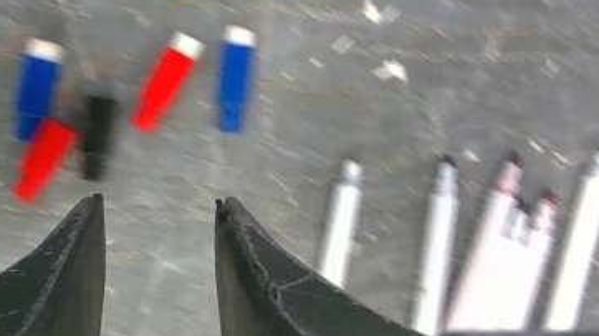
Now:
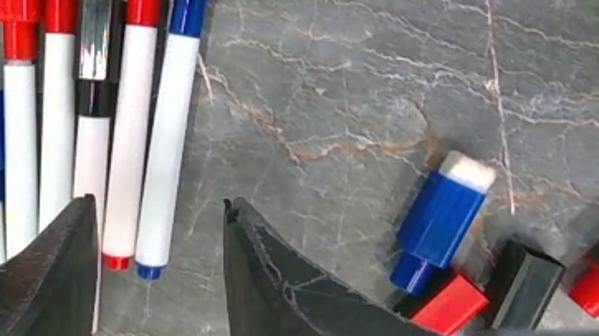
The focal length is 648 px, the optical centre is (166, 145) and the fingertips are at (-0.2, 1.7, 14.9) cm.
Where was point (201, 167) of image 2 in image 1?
out of view
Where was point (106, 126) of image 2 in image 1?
out of view
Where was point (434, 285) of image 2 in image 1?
[42, 134]
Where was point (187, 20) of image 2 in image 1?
out of view
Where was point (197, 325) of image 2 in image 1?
out of view
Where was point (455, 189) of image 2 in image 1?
[46, 67]
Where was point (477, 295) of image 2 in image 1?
[68, 132]
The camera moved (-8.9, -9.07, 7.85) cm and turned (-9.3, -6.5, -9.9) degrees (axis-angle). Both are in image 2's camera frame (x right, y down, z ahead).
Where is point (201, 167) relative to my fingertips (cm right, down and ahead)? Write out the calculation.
In image 1: out of view, so can't triangulate
Depth ~ 19.0 cm
Right of the camera = (x - centre x) * depth / focal length = (201 - 166) * 19.0 / 648 = 1.0 cm
Down from the camera = (y - centre y) * depth / focal length = (167 - 145) * 19.0 / 648 = 0.6 cm
Offset = (right, down, depth) - fingertips = (1.0, 0.6, 19.0) - (-0.2, 1.7, 14.9) = (1.2, -1.1, 4.1) cm
Is that point where the fingertips would close? no
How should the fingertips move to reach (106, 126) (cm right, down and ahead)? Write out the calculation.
In image 1: out of view, so can't triangulate
Depth ~ 18.5 cm
Right of the camera = (x - centre x) * depth / focal length = (106 - 166) * 18.5 / 648 = -1.7 cm
Down from the camera = (y - centre y) * depth / focal length = (126 - 145) * 18.5 / 648 = -0.5 cm
Offset = (right, down, depth) - fingertips = (-1.7, -0.5, 18.5) - (-0.2, 1.7, 14.9) = (-1.5, -2.2, 3.6) cm
Is that point where the fingertips would close? no
